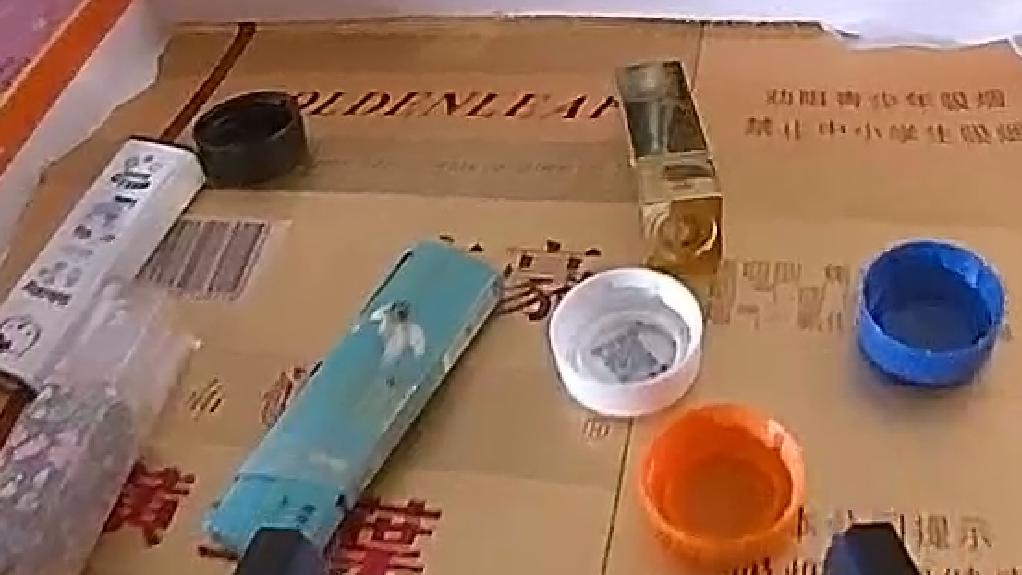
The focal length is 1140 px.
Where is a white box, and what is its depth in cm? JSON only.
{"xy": [89, 261], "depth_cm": 26.0}
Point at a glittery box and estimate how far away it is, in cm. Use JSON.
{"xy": [52, 474], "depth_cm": 20.8}
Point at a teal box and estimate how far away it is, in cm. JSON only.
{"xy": [366, 391], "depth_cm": 22.5}
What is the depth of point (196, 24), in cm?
35.9
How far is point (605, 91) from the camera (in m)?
0.309
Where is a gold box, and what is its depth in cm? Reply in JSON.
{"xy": [671, 169], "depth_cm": 24.6}
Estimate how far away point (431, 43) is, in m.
0.337
